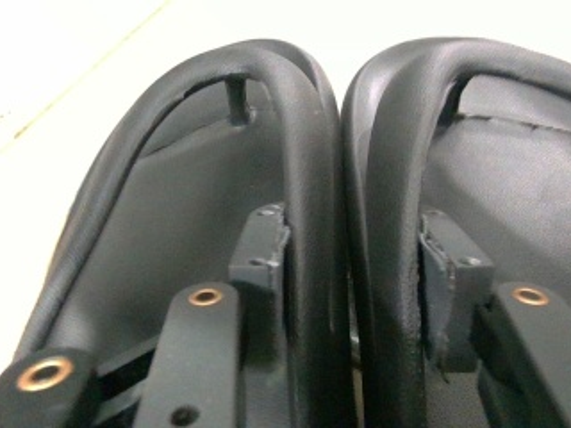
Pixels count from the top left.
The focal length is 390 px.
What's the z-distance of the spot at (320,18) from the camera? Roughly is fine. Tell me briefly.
265 mm from the camera.
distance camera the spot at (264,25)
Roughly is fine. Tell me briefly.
Close to 273 mm.
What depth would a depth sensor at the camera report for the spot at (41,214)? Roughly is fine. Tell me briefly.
Roughly 218 mm from the viewpoint.
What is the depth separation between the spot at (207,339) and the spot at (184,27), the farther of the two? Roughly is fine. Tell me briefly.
By about 228 mm.
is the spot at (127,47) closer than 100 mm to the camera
no
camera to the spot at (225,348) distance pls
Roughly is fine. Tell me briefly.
Maybe 62 mm.
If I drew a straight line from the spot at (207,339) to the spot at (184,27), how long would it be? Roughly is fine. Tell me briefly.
Somewhere around 285 mm.
